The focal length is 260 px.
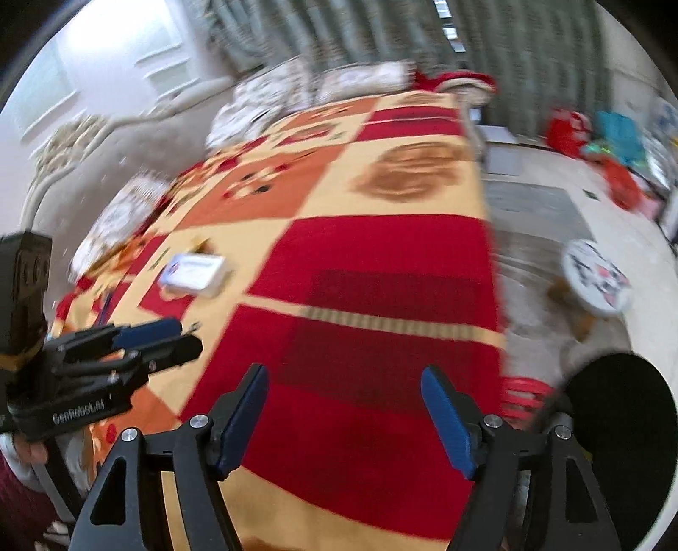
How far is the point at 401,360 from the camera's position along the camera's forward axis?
0.559ft

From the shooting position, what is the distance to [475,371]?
0.150m

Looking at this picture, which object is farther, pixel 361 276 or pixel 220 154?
pixel 220 154

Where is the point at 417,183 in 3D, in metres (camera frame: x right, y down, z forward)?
(0.095, -0.148, 0.294)

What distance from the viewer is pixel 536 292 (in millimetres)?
650

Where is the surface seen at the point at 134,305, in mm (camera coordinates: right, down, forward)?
(-344, 7, 336)

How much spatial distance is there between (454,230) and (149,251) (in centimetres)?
56.7

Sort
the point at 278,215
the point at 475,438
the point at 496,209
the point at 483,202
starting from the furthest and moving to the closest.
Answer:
1. the point at 496,209
2. the point at 278,215
3. the point at 483,202
4. the point at 475,438

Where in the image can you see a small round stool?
(598, 284)

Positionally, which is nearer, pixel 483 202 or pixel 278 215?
pixel 483 202

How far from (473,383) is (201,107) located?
7.012ft

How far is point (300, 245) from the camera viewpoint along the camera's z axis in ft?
0.911

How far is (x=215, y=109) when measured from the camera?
4.545 ft

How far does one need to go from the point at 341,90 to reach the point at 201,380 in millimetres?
1658

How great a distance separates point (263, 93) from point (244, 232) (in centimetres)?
178.0

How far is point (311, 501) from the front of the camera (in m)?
0.126

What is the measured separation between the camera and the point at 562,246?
70.7 centimetres

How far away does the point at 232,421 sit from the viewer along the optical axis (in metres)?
0.076
